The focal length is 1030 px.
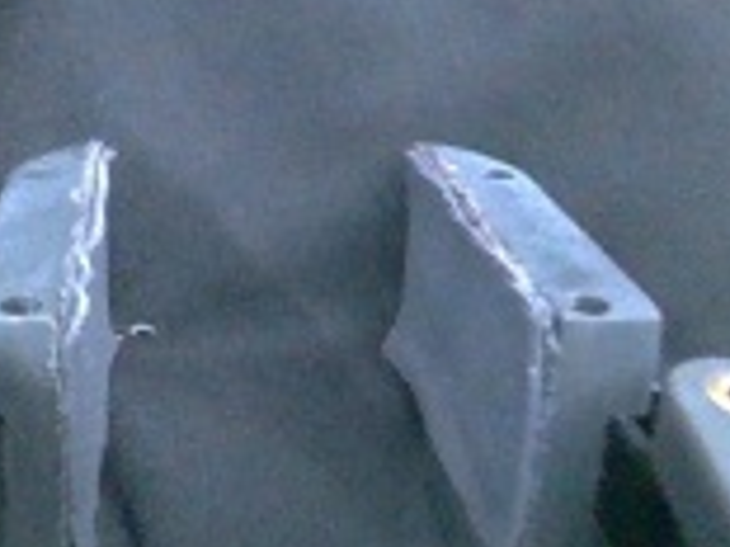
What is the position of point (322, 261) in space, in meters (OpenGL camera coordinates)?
(-0.006, 0.002, -0.140)

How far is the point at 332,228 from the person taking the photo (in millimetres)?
141

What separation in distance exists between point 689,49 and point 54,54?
9.0 cm

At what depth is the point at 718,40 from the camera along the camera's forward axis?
147mm

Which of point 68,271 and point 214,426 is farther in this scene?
point 214,426

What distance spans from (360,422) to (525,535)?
0.044m

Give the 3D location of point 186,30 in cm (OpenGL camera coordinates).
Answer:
(-2.7, 3.7, -15.2)

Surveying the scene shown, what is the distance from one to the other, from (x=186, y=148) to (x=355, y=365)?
0.125 feet

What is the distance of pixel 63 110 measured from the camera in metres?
0.143

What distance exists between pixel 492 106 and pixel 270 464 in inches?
2.37

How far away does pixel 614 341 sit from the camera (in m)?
0.085

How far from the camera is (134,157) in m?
0.140

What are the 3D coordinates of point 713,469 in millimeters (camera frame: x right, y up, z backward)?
(21, -12, -72)

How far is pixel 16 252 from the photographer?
88 mm

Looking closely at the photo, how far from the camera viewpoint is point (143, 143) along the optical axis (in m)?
0.141

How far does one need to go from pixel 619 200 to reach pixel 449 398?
4.7cm

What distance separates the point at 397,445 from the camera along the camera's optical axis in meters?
0.132

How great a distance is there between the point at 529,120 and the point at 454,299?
0.164 ft

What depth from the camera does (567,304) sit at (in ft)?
0.284

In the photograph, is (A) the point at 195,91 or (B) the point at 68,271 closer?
(B) the point at 68,271
